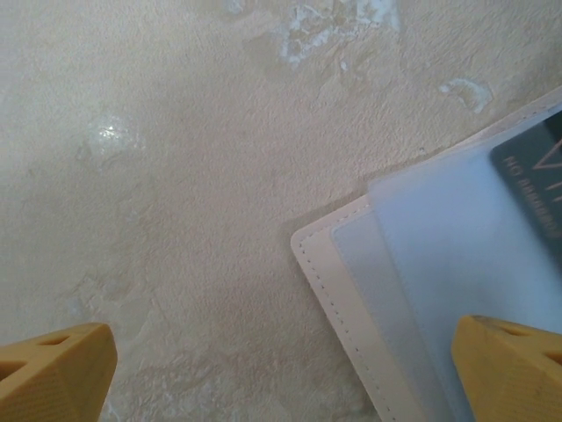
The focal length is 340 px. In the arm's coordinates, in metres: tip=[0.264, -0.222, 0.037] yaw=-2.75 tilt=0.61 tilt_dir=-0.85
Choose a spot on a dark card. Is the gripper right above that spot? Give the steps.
Dark card: pixel (528, 162)
Spot straight below the gripper: (294, 318)
Error right in the picture ≈ 0.070 m
Error up in the picture ≈ 0.049 m
Picture right, in the arm's axes = (cos(yaw), sin(yaw)) = (cos(-2.75), sin(-2.75)) = (-0.924, -0.382)
Picture up, in the arm's axes = (-sin(yaw), cos(yaw)) = (0.382, -0.924)
Move = error right · picture right + error up · picture up = 0.070 · (-0.924, -0.382) + 0.049 · (0.382, -0.924) = (-0.046, -0.072) m
New position = tip + move = (0.264, -0.222) + (-0.046, -0.072) = (0.218, -0.294) m
Distance to move = √((-0.046)² + (-0.072)²) = 0.085 m
Lined up (within 0.02 m)? 0.085 ≥ 0.02, so no
